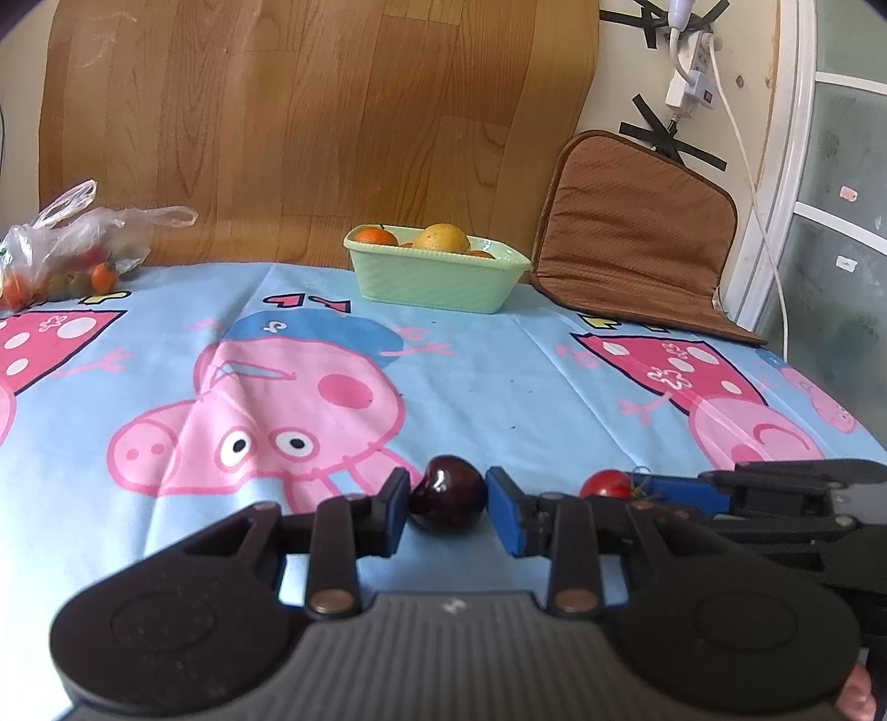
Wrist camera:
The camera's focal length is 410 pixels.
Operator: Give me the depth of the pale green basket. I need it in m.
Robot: I'd say 0.348 m.
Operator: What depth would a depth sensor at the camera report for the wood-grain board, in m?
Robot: Looks like 0.387 m.
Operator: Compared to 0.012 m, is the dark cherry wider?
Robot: yes
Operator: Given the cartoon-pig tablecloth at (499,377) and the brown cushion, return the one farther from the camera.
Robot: The brown cushion is farther.
